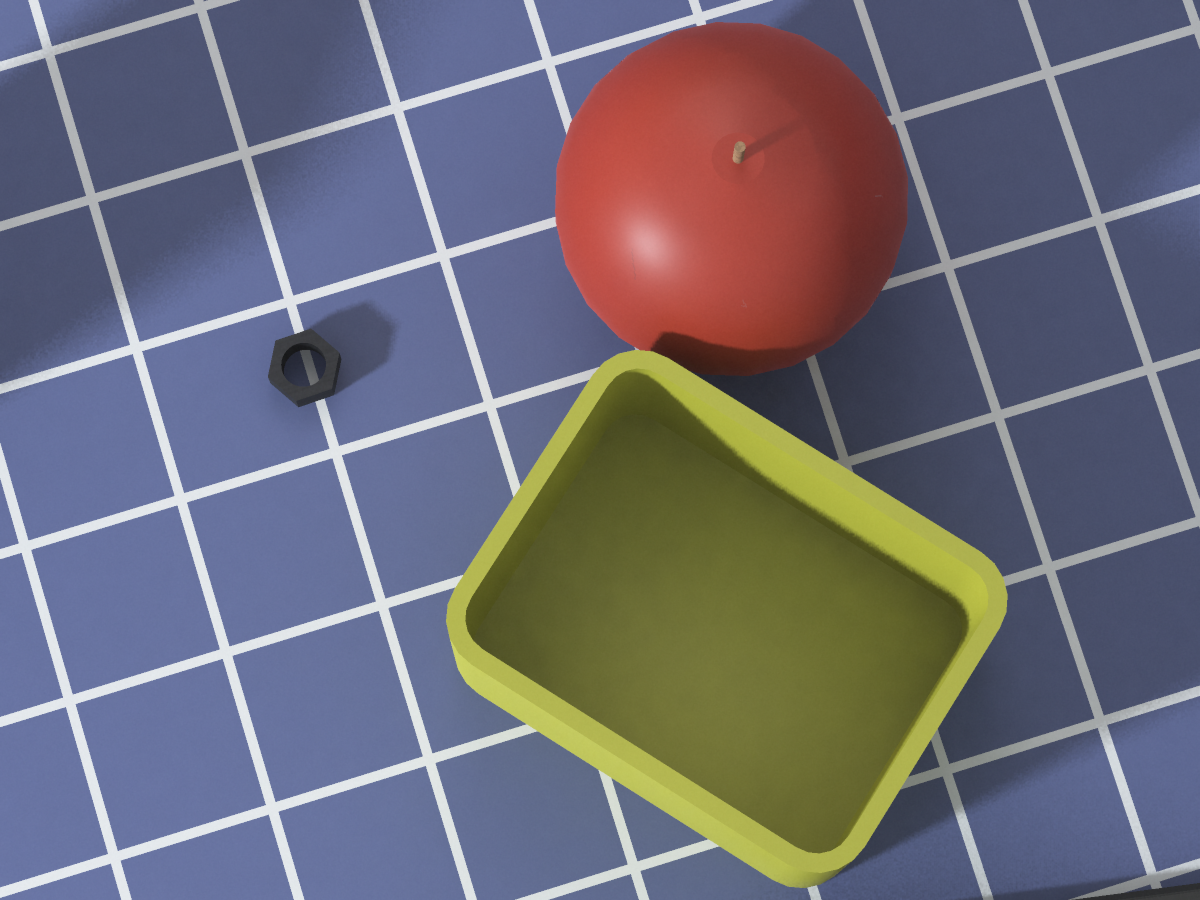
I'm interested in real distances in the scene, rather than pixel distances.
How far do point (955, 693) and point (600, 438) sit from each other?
0.395 feet

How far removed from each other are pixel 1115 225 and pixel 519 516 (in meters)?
0.18

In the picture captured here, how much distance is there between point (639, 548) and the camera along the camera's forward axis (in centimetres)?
89.2

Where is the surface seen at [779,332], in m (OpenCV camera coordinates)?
(0.042, -0.027, 0.847)

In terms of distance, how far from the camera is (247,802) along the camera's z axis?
88.3 cm

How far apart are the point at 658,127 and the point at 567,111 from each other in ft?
0.27

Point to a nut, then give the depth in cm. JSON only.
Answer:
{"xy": [297, 345], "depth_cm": 89.7}

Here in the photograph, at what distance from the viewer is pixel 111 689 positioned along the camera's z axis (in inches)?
34.96

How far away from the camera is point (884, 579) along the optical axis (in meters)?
0.89

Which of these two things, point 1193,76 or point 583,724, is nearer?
point 583,724

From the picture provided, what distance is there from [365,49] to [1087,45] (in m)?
0.18

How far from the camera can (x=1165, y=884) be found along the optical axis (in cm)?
88.2

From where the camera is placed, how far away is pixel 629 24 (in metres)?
0.92

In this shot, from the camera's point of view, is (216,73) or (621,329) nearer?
(621,329)

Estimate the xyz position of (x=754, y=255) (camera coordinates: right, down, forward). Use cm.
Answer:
(3.5, -4.4, 83.3)

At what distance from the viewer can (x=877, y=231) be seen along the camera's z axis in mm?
847

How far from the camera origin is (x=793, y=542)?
0.89 meters
